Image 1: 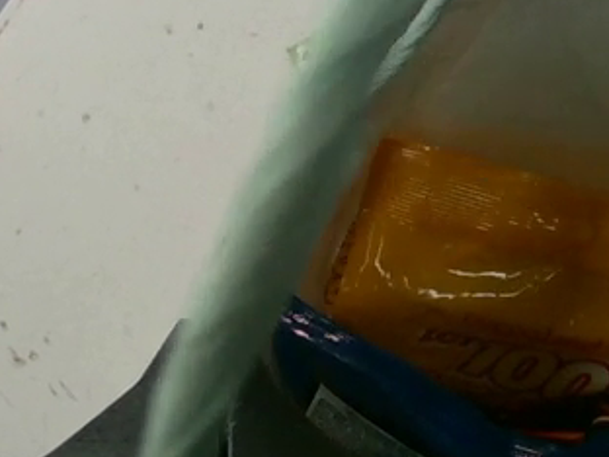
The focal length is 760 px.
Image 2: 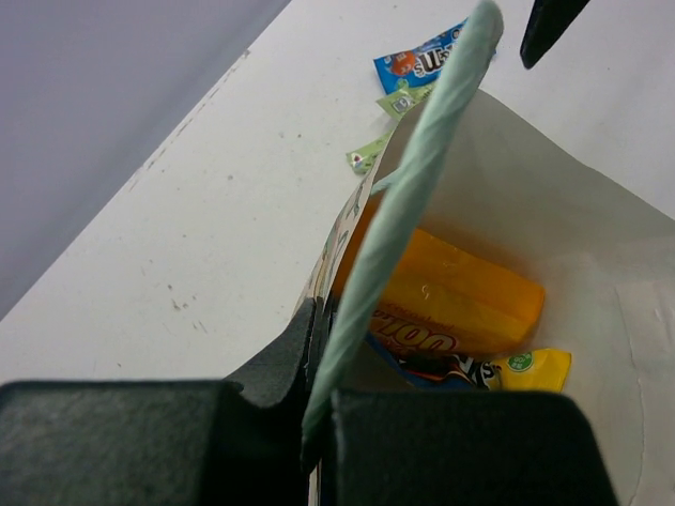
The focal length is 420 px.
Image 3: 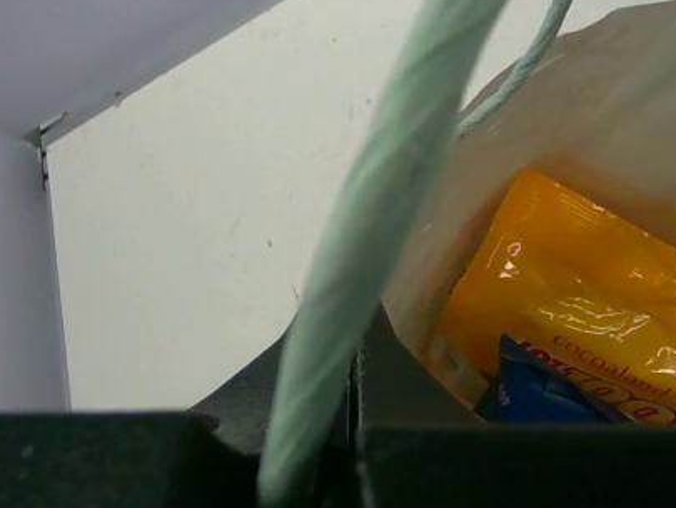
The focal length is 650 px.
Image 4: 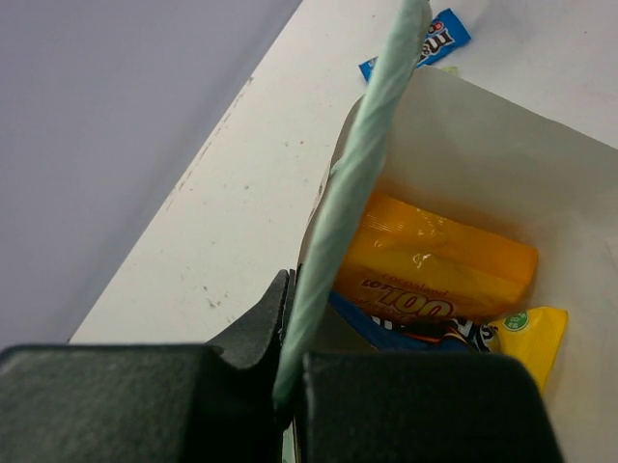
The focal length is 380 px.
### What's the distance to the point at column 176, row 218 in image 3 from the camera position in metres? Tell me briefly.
Looks like 0.56 m.

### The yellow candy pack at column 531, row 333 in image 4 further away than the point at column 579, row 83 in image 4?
no

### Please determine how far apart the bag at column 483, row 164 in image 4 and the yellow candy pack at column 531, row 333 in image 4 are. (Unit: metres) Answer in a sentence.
It's about 0.11 m.

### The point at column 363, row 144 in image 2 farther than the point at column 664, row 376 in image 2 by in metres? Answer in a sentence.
The point at column 363, row 144 in image 2 is farther by 0.31 m.

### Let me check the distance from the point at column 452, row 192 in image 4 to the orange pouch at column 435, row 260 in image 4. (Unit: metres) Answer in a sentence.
I get 0.04 m.

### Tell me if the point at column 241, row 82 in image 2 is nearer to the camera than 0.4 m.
no

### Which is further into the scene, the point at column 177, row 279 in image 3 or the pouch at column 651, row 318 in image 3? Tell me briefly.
Probably the point at column 177, row 279 in image 3.

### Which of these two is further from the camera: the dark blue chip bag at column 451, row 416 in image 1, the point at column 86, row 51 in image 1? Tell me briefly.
Looks like the point at column 86, row 51 in image 1.

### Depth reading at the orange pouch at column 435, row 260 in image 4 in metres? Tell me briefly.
Approximately 0.24 m.

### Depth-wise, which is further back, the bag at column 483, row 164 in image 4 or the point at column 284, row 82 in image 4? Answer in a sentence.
The point at column 284, row 82 in image 4 is further.

